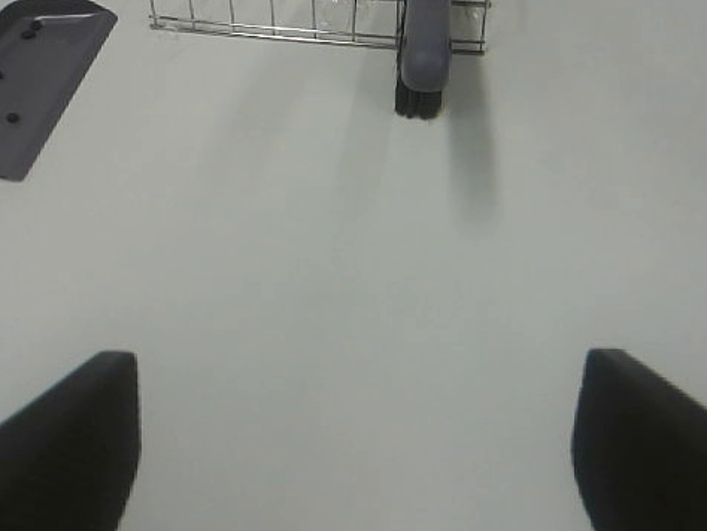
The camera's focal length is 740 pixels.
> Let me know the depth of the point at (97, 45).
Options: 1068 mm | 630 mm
630 mm
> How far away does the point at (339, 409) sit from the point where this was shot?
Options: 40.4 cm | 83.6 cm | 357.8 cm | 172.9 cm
40.4 cm
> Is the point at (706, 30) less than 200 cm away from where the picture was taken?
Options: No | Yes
Yes
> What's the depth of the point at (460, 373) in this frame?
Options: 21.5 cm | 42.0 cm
42.0 cm
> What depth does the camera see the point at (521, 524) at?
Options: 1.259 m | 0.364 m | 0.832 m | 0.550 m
0.364 m
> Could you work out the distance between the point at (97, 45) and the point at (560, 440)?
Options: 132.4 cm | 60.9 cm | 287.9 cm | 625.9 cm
60.9 cm
